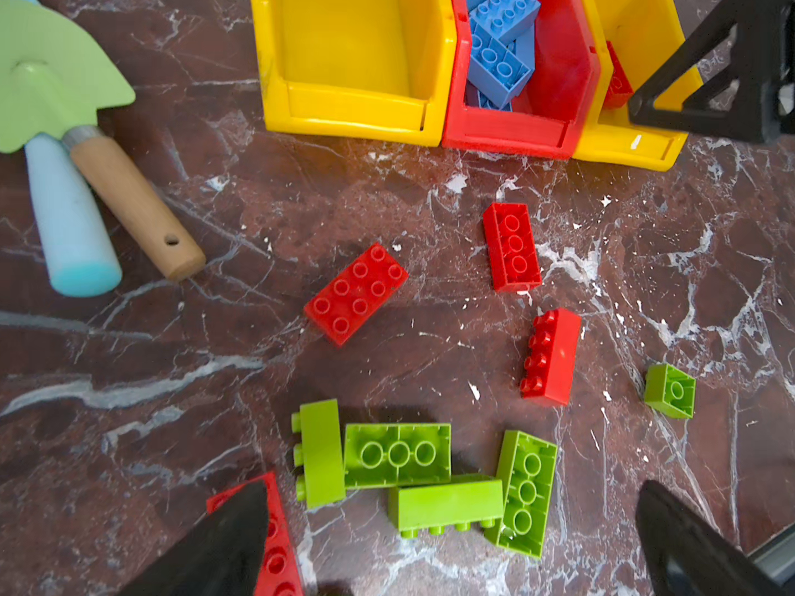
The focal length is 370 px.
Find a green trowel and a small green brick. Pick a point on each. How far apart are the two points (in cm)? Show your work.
Green trowel: at (31, 71), depth ≈ 20.3 cm
Small green brick: at (670, 389), depth ≈ 30.4 cm
Difference across the image ≈ 44.8 cm
Depth difference = 30.4 − 20.3 = 10.1 cm
Straight-line distance = √(difference across the image² + depth difference²) = √(44.8² + 10.1²) = 45.9 cm
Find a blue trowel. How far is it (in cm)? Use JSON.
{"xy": [71, 220], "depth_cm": 18.3}
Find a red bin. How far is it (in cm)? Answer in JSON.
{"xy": [502, 133], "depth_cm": 29.5}
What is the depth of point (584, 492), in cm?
27.8
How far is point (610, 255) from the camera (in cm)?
35.0
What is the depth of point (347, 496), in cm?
22.4
